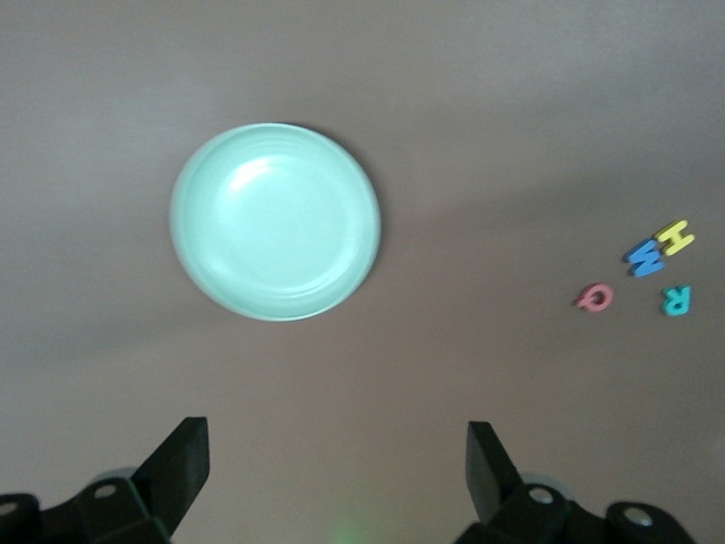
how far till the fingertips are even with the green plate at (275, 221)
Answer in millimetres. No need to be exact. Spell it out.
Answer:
two hundred ninety-nine millimetres
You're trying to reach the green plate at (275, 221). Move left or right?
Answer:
left
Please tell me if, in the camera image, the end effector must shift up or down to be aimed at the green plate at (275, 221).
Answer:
up
